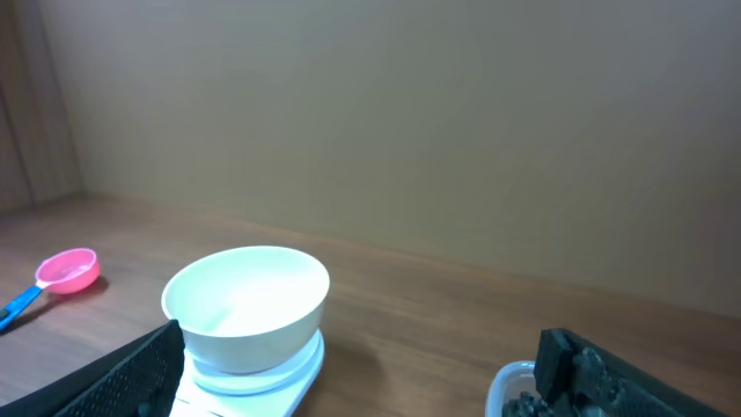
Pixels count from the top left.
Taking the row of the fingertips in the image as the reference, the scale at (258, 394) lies below it.
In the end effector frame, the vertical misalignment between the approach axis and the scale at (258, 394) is 9 inches down.
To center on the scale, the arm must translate left.
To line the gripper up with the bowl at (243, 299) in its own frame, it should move 6 inches to the left and 9 inches down.
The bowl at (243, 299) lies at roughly 18 inches from the camera.
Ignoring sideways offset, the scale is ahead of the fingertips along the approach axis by 7 inches.
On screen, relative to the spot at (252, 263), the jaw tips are lower.
